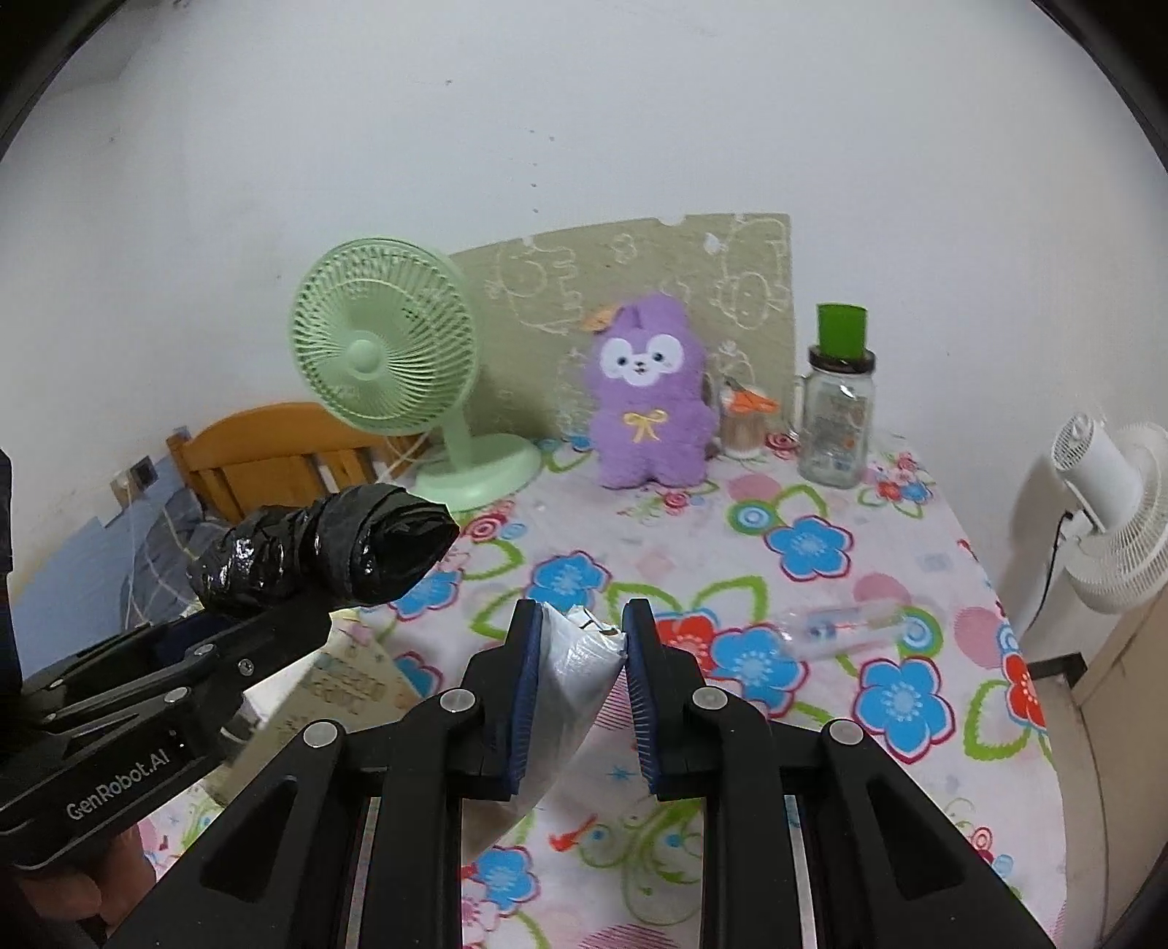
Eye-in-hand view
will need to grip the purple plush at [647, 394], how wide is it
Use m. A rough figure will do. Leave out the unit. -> 0.12
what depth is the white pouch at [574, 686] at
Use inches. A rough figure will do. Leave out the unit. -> 4
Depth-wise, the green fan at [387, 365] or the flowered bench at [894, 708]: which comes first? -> flowered bench
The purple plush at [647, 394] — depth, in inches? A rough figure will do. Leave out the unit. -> 18
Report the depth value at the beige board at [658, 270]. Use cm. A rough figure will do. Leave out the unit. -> 49
